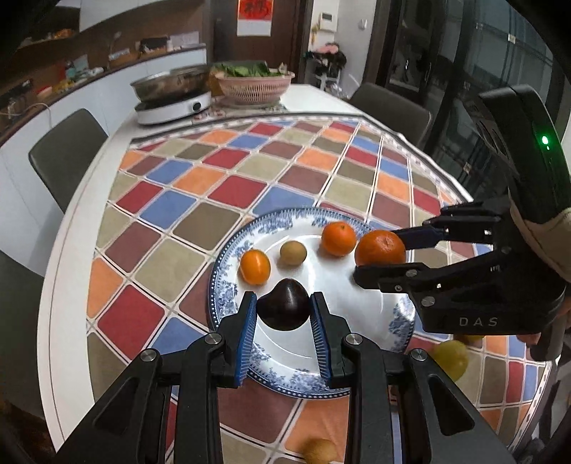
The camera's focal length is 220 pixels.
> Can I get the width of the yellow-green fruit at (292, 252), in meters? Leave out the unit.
0.028
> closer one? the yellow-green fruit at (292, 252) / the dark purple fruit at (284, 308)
dark purple fruit
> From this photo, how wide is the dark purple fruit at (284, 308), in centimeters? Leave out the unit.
2.7
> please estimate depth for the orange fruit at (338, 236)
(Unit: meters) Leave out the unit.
0.231
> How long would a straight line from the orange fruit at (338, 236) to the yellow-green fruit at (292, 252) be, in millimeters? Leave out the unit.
53
